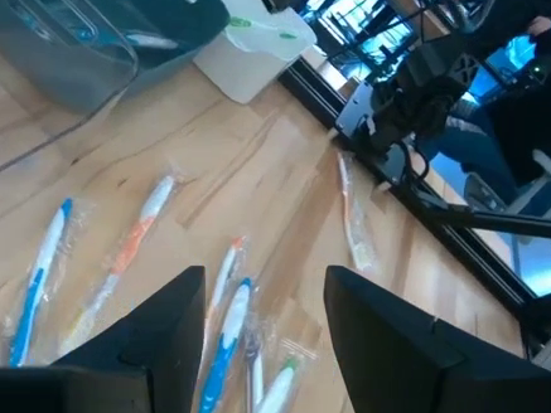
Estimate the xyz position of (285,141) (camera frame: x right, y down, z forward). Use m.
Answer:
(0.011, -0.081, 0.513)

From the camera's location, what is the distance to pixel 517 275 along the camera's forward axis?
0.681m

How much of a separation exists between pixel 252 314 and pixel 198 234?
0.081 metres

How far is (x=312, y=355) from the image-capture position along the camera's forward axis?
358mm

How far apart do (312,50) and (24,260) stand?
1.953ft

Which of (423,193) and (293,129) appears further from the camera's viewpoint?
(423,193)

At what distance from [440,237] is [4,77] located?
58.1 centimetres

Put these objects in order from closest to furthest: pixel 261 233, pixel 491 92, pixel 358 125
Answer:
pixel 261 233 < pixel 358 125 < pixel 491 92

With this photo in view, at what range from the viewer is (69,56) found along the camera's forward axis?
0.905 ft

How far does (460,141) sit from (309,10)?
1.293 metres

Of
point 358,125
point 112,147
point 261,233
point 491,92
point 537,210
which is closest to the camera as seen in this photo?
point 112,147

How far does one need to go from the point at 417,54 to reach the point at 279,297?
1.177 feet

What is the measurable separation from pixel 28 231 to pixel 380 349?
0.255 meters

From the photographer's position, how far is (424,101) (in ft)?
1.751

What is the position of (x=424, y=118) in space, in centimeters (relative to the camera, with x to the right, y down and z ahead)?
(19.0, -11.3, 54.6)

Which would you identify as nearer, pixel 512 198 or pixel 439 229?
pixel 439 229

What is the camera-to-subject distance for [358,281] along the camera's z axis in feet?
0.315

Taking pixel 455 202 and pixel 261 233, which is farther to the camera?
pixel 455 202

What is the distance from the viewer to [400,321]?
2.98 inches

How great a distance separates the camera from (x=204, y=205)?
0.369 meters

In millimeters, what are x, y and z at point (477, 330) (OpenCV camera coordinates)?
(265, 164, 566)

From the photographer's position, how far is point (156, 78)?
378mm

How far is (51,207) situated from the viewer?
27.3cm
